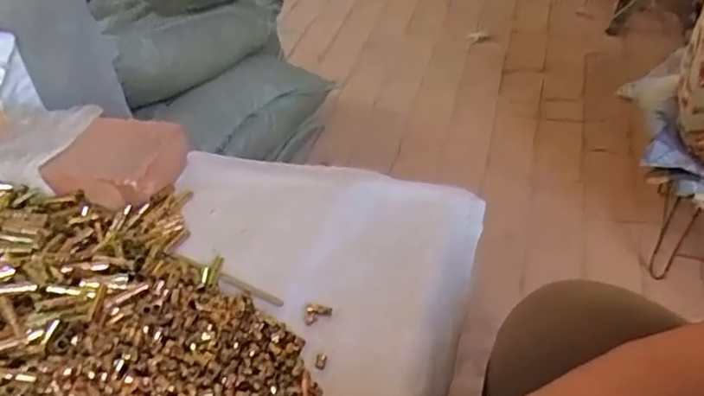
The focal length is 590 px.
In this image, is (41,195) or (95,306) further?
(41,195)

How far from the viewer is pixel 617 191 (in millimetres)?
1382

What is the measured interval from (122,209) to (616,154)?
4.106ft

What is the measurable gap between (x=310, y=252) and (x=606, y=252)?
36.46 inches

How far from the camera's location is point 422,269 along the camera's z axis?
1.847ft

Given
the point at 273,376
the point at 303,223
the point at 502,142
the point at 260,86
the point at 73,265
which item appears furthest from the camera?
the point at 502,142

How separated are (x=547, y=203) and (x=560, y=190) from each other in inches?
2.36

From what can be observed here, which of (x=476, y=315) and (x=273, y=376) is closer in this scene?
(x=273, y=376)

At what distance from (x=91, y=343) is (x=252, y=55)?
35.71 inches

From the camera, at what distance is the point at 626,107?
1586 mm

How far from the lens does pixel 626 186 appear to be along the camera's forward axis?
1.402 metres

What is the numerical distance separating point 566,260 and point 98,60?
999mm

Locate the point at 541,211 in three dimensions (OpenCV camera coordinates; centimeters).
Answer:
(43.4, 3.1, 134.0)

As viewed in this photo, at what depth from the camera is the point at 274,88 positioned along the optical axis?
130.7 cm

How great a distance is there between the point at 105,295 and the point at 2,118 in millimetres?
338

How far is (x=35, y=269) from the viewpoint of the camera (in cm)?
50.7

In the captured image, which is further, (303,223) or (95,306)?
(303,223)

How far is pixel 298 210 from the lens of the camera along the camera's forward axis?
2.013ft

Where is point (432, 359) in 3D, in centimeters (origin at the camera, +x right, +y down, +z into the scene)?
(6.8, 13.7, 49.8)

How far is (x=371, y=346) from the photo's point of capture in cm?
50.5

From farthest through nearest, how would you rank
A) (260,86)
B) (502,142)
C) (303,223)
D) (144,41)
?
(502,142) > (260,86) > (144,41) > (303,223)

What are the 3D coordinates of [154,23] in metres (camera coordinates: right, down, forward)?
(-0.322, -0.284, 0.957)

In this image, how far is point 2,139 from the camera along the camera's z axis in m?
0.681
